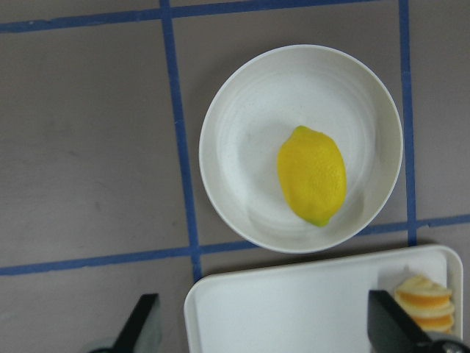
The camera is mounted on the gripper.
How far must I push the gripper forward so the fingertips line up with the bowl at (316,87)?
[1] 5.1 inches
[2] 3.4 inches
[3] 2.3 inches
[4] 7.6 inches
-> [4]
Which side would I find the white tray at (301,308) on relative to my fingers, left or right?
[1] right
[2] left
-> [1]
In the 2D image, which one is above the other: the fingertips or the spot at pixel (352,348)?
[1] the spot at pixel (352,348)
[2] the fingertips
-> [2]
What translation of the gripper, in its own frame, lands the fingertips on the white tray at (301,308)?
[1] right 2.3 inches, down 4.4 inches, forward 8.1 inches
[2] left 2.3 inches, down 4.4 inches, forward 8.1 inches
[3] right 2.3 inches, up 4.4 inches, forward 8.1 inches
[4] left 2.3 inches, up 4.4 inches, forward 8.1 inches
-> [1]
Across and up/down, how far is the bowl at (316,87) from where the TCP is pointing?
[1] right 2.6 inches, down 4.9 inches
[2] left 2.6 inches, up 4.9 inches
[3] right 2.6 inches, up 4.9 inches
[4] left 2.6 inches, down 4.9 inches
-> [3]
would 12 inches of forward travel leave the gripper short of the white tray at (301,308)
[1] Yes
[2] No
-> [2]
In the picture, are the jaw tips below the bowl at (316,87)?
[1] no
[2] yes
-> [2]
